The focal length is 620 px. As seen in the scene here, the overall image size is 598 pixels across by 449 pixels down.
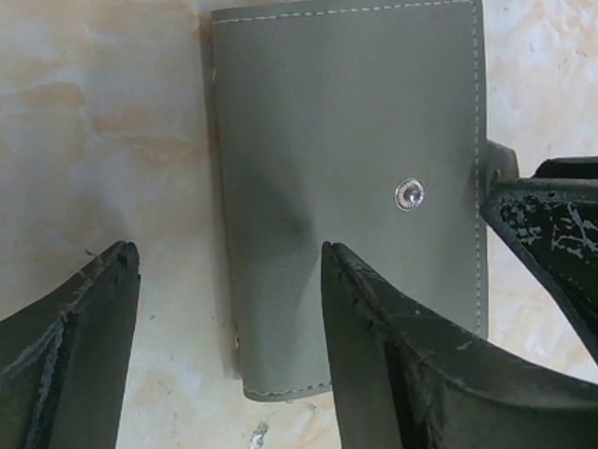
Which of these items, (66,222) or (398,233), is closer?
(66,222)

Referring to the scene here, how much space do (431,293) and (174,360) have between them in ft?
0.24

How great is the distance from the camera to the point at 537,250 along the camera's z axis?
155 mm

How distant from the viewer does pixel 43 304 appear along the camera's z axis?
0.10 meters

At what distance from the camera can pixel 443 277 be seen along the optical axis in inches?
6.96

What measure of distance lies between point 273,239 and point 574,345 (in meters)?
0.20

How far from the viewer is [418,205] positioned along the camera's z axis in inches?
6.64

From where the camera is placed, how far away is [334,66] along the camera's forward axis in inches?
5.98

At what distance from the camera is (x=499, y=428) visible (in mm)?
55

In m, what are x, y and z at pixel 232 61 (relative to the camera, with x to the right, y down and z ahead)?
(-0.016, -0.040, 0.147)

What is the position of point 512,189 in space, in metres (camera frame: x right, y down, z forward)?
(0.051, -0.009, 0.156)

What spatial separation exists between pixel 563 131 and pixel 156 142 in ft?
0.60

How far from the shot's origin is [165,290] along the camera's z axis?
158 mm

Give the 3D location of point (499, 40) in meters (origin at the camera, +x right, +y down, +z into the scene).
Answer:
(0.072, -0.067, 0.227)

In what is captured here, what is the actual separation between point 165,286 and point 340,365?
0.06 metres

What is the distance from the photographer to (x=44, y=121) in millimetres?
131

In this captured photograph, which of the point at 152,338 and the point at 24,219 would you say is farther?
the point at 152,338

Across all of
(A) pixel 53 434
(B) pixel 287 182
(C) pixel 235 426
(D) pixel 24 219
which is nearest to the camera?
(A) pixel 53 434

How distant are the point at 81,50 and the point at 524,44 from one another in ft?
0.56

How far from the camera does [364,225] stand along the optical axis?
0.16 metres

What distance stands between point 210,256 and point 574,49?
18.3cm

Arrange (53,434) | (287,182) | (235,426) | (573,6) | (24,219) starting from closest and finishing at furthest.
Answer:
(53,434)
(24,219)
(287,182)
(235,426)
(573,6)
